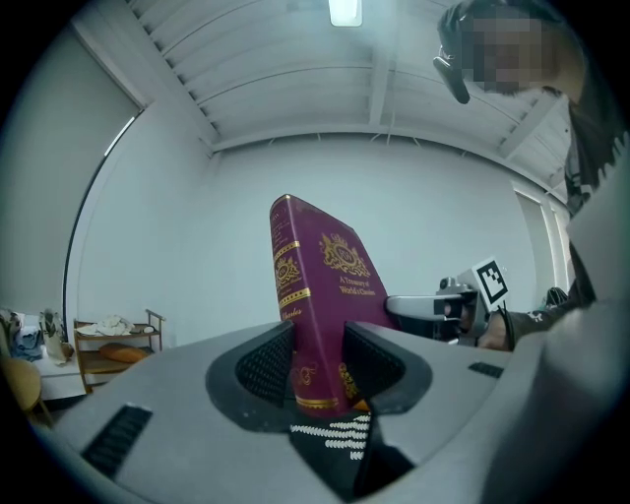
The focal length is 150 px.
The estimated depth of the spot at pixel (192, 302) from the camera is 43.0 inches.
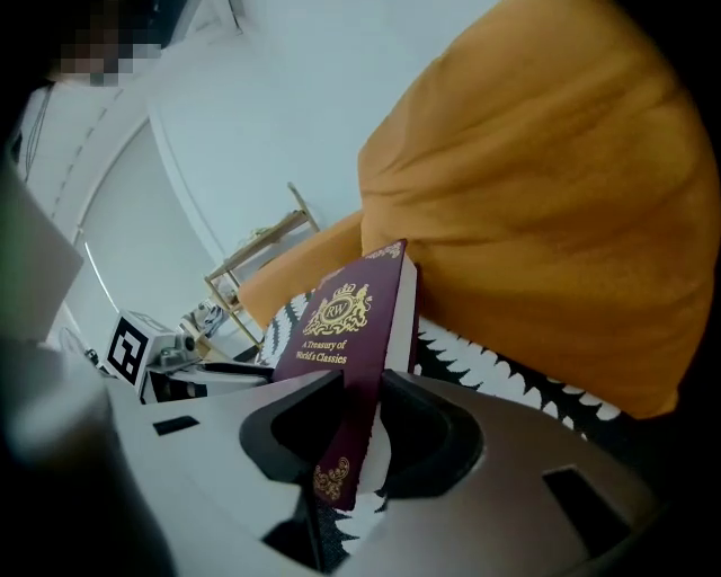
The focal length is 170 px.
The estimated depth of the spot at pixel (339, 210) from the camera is 39.3 inches.
